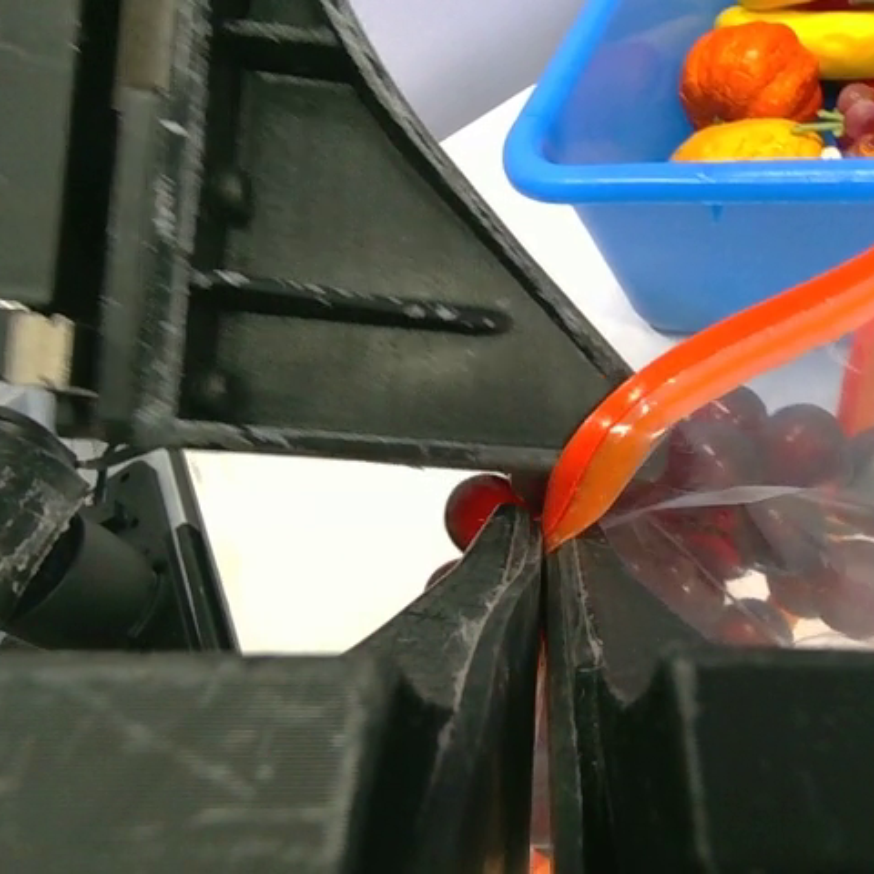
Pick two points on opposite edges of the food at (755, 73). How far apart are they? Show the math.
Physical span ≈ 7.1 cm
Edge pixels: (682, 78), (816, 69)
Apparent span = √((816 - 682)² + (78 - 69)²) = 134 px
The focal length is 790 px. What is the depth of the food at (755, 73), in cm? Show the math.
Depth = focal length × physical span / apparent span = 790 × 7.1 / 134 = 41.9 cm
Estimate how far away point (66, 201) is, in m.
0.10
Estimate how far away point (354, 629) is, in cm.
37.2
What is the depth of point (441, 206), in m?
0.13
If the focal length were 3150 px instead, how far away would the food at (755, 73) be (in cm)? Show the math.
Depth = focal length × physical span / apparent span = 3150 × 7.1 / 134 = 166.9 cm
